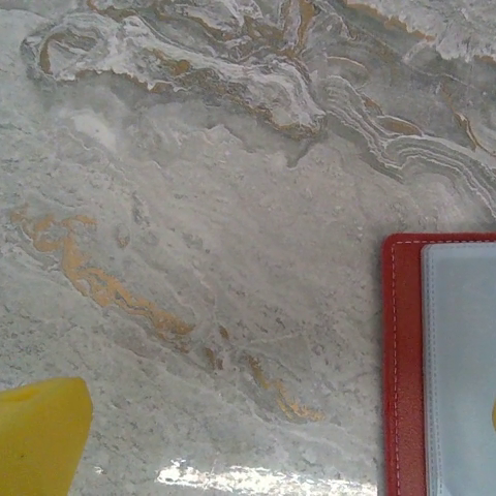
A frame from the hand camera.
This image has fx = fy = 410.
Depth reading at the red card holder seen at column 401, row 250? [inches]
5.5 inches.

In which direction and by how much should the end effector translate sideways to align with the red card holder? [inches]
1.5 inches to the right.

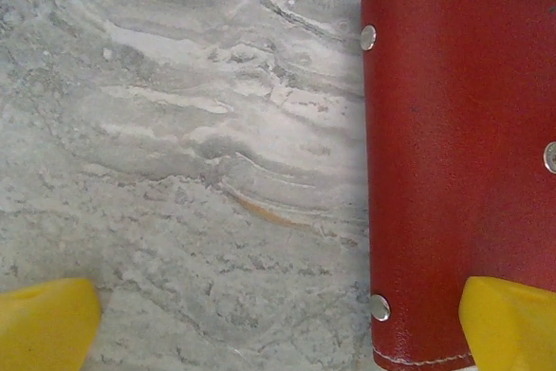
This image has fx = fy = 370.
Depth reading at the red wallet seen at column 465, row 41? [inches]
3.7 inches.

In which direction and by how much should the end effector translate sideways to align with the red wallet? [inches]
1.9 inches to the right.

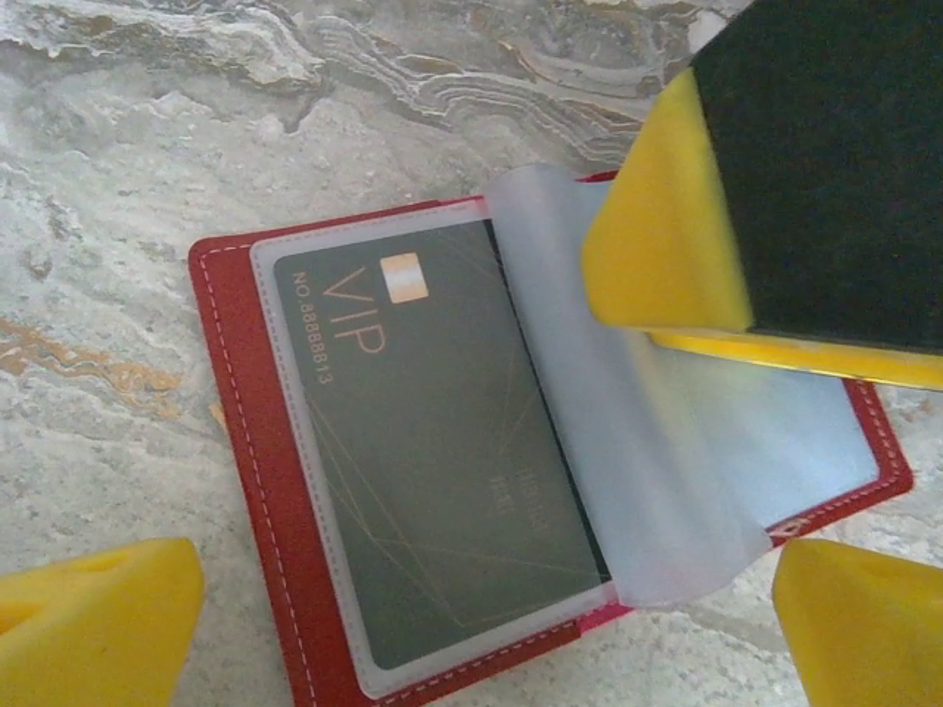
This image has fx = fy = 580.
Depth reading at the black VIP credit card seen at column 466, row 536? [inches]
4.8 inches.

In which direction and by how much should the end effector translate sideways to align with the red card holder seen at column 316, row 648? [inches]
1.3 inches to the left.

